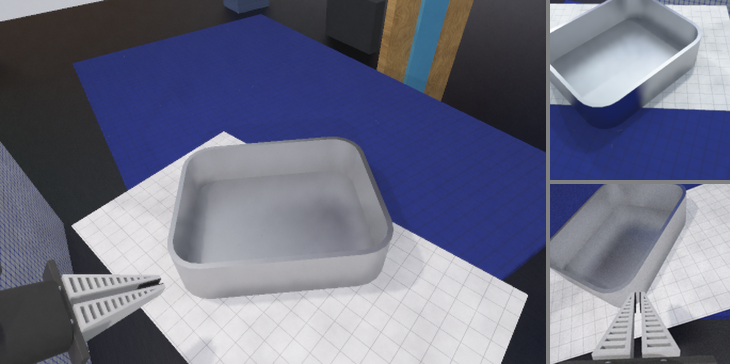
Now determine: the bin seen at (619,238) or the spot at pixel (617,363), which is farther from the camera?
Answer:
The bin seen at (619,238).
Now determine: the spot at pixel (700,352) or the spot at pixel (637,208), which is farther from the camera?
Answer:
The spot at pixel (700,352).
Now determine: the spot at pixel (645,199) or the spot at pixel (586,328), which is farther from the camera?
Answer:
The spot at pixel (645,199).
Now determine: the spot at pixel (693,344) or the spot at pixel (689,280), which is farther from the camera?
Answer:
The spot at pixel (693,344).
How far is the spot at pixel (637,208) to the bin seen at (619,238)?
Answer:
12.3 cm.
